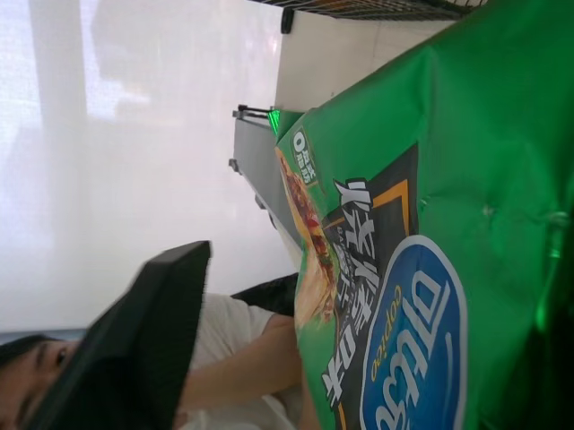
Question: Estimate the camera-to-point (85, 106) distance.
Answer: ~862 mm

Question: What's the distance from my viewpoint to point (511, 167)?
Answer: ~63 mm

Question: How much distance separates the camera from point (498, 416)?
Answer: ~62 mm

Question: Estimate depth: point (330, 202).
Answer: ~123 mm

